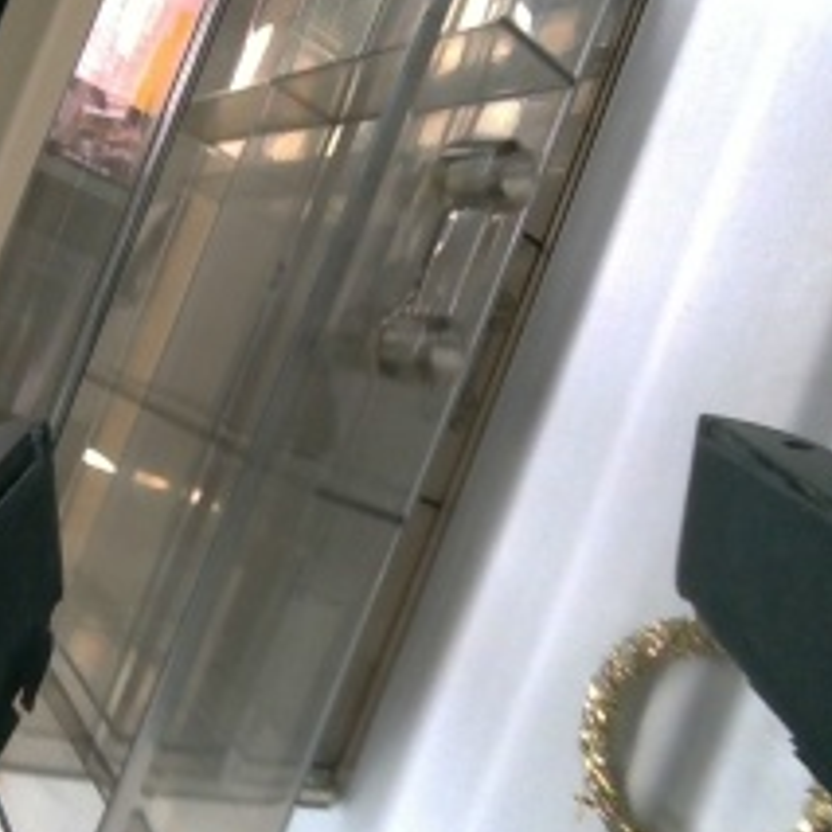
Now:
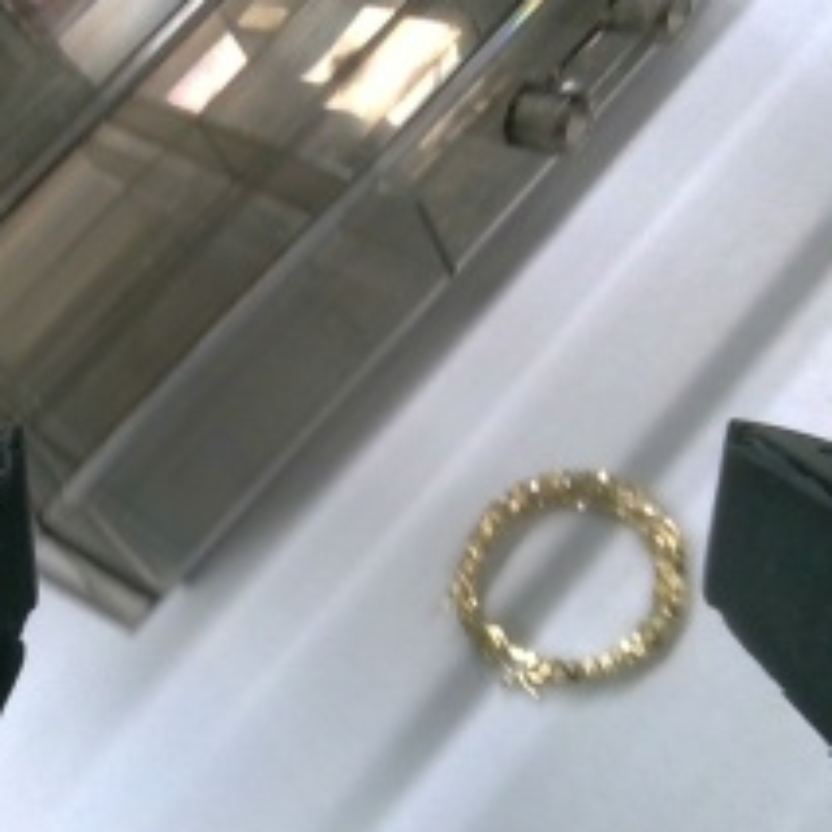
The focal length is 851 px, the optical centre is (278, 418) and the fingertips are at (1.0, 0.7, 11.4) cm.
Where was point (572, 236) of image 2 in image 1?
[602, 309]
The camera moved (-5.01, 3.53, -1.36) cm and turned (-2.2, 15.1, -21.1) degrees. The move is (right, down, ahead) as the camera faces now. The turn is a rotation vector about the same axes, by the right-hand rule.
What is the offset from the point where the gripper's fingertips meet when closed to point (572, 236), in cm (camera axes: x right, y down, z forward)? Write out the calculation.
In image 1: (602, 309)
Lens distortion: small
With the camera's turn undone = (602, 309) rotated by (2.2, -15.1, 21.1) degrees = (391, 362)
Parallax in x = 391 - 572 = -181 px
Pixels from centre = 391 - 278 = 113 px
Depth = (focal length * move right - pixels from centre * move ahead) / parallax = (851 * (-5.01) - 113 * (-1.36)) / (-181) = (-4263.51 - (-153.68)) / (-181) = -4109.83 / (-181) = 22.7 cm
Right of the camera = (x - centre x) * depth / focal length = (572 - 278) * 22.7 / 851 = 7.8 cm
Down from the camera = (y - centre y) * depth / focal length = (236 - 418) * 22.7 / 851 = -4.9 cm
Offset = (right, down, depth) - fingertips = (7.8, -4.9, 22.7) - (1.0, 0.7, 11.4) = (6.8, -5.6, 11.3) cm
Between the fingers? no
